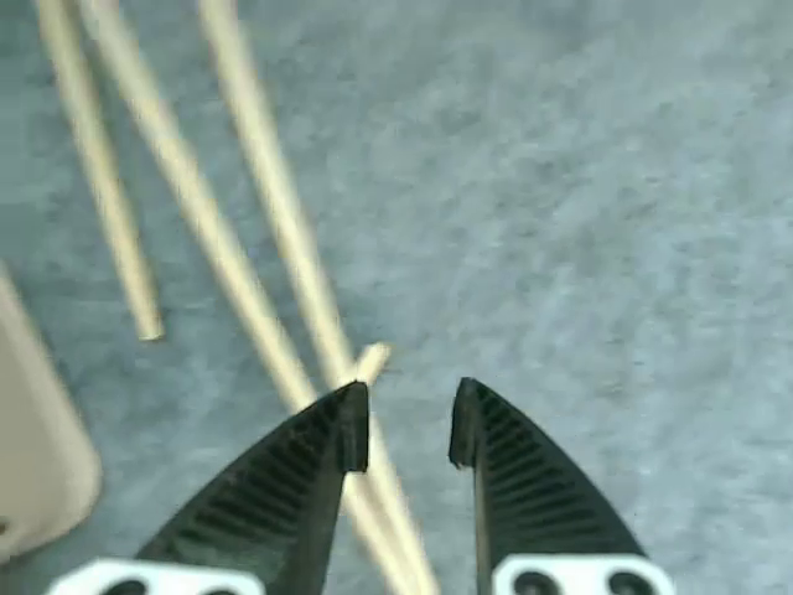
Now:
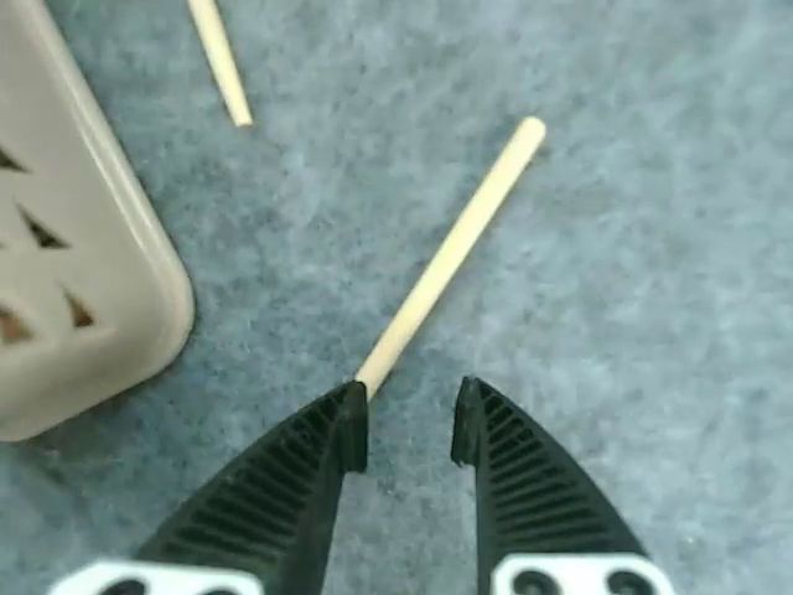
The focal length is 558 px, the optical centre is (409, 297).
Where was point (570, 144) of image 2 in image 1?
[419, 368]
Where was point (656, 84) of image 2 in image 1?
[481, 329]
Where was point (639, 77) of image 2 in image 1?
[470, 323]
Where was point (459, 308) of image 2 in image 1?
hidden
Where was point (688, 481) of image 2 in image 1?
out of view
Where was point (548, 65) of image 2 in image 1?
[403, 307]
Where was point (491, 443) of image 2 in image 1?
on the gripper
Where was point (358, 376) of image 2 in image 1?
hidden
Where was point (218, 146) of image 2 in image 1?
[129, 346]
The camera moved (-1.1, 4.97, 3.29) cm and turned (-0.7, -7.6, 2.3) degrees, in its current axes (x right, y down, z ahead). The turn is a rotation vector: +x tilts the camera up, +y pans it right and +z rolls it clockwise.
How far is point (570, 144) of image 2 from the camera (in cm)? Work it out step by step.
Match in image 1: (419, 368)
Lens distortion: small
With the camera's turn undone = (419, 368) rotated by (0.7, 7.6, -2.3) degrees = (496, 360)
Disparity in y = 360 − 144 = 216 px
Pixels from centre = 360 − 297 = 63 px
Depth = (focal length × move down − pixels from centre × move ahead) ÷ disparity = (558 × 4.97 − 63 × 3.29) ÷ 216 = (2773.26 − 207.27) ÷ 216 = 2565.99 ÷ 216 = 11.9 cm
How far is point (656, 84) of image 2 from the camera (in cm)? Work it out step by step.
Match in image 1: (481, 329)
Lens distortion: small
With the camera's turn undone = (481, 329) rotated by (0.7, 7.6, -2.3) degrees = (559, 318)
Disparity in y = 318 − 84 = 234 px
Pixels from centre = 318 − 297 = 21 px
Depth = (focal length × move down − pixels from centre × move ahead) ÷ disparity = (558 × 4.97 − 21 × 3.29) ÷ 234 = (2773.26 − 69.09) ÷ 234 = 2704.17 ÷ 234 = 11.6 cm
